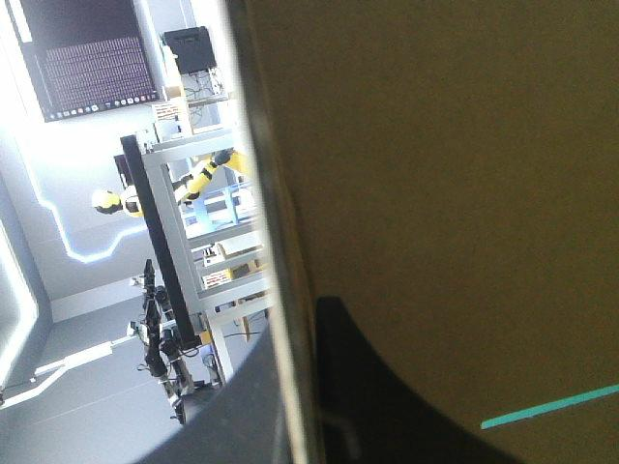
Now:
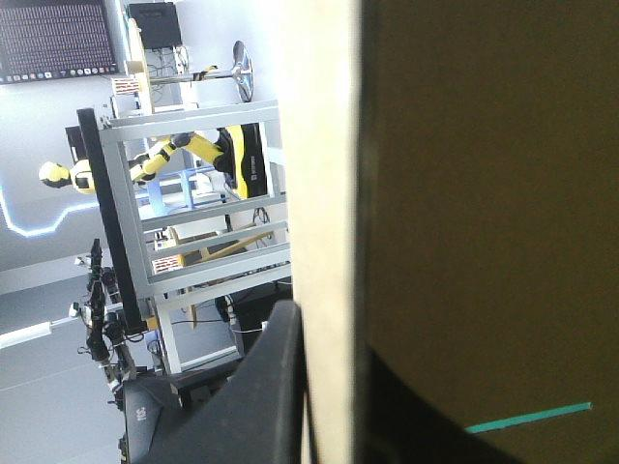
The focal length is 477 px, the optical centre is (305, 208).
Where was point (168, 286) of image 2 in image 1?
[219, 300]
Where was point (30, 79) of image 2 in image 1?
[78, 114]
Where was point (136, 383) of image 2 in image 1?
[195, 397]
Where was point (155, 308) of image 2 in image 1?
[207, 323]
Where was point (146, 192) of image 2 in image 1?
[193, 211]
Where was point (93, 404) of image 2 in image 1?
[156, 420]
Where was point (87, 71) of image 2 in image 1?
[130, 100]
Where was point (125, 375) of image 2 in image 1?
[183, 390]
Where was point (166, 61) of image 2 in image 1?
[203, 83]
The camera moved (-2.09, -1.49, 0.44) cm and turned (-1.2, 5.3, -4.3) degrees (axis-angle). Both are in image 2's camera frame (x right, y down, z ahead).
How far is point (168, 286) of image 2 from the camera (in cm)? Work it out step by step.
In image 1: (219, 300)
Lens distortion: small
Without the rotation = (219, 300) rotated by (1.2, -5.3, 4.3) degrees = (167, 283)
Parallax in y = 283 - 286 = -3 px, too small to triangulate
Depth by eye: about 306.3 cm
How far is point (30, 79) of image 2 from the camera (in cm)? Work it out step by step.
In image 1: (78, 114)
Lens distortion: small
Without the rotation = (78, 114) rotated by (1.2, -5.3, 4.3) degrees = (29, 79)
Parallax in x = 29 - 30 = -1 px, too small to triangulate
Depth by eye: about 489.9 cm
